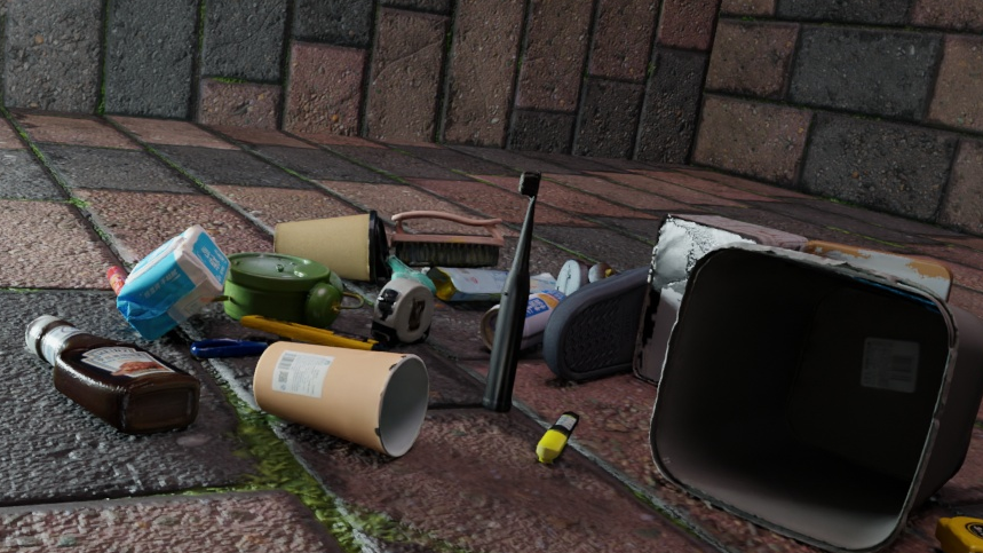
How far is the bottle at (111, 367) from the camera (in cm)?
83.6
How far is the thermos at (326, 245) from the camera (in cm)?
131.4
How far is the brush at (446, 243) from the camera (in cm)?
134.2
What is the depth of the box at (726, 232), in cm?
99.8
